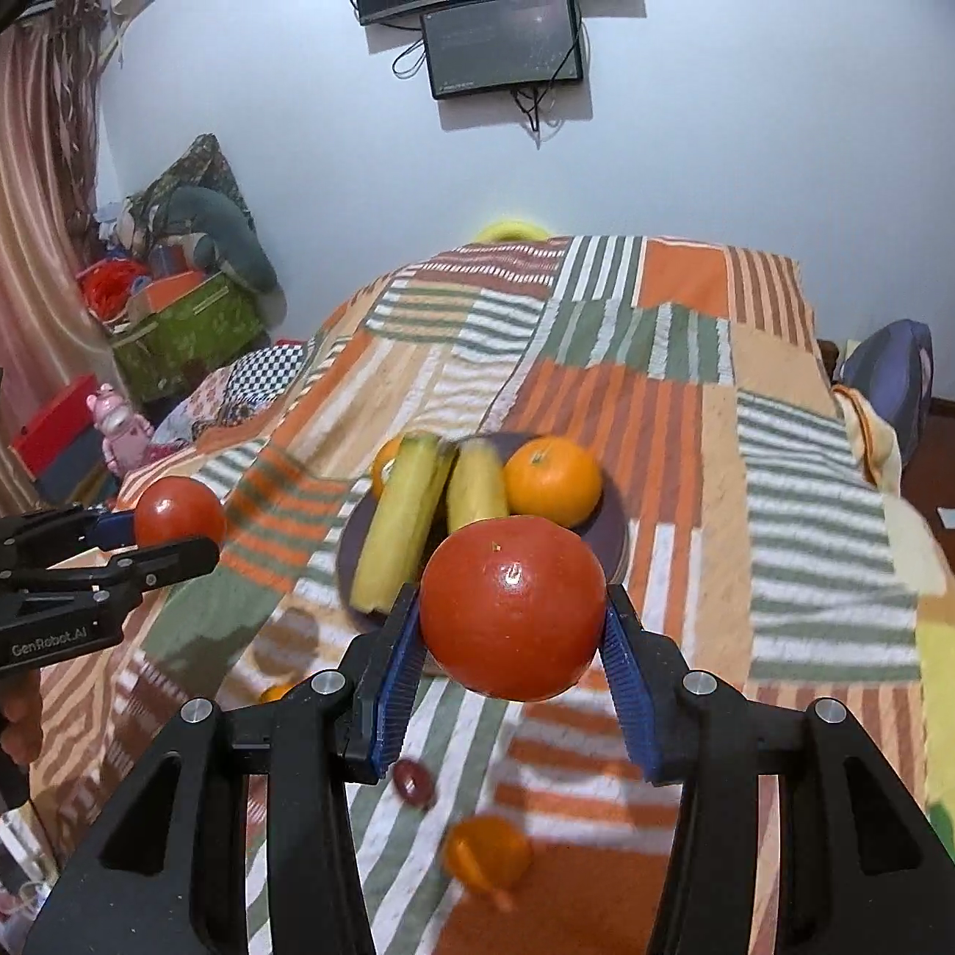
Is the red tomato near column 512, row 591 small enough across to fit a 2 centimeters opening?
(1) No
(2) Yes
1
